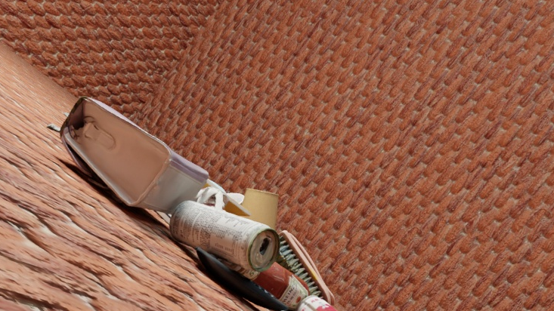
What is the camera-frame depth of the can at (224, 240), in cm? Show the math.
Edges: (170, 217), (276, 254)
Actual span across the line of sight ≈ 14.1 cm
Span in pixels = √((276 - 170)² + (254 - 217)²) = 112 px
Focal length ≈ 690 px
Depth = focal length × actual span / span in pixels = 690 × 14.1 / 112 = 86.9 cm
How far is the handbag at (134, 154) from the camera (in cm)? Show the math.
Edges: (68, 115), (194, 200)
Actual span across the line of sight ≈ 19.9 cm
Span in pixels = √((194 - 68)² + (200 - 115)²) = 152 px
Depth = focal length × actual span / span in pixels = 690 × 19.9 / 152 = 90.3 cm
